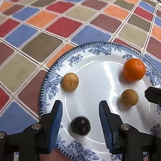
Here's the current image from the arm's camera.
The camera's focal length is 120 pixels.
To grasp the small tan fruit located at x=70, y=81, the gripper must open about 2.6 cm.
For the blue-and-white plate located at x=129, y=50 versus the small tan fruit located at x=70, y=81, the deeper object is the blue-and-white plate.
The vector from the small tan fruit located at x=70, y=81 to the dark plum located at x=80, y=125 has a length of 6.5 cm.
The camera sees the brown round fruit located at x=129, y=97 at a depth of 16.6 cm.
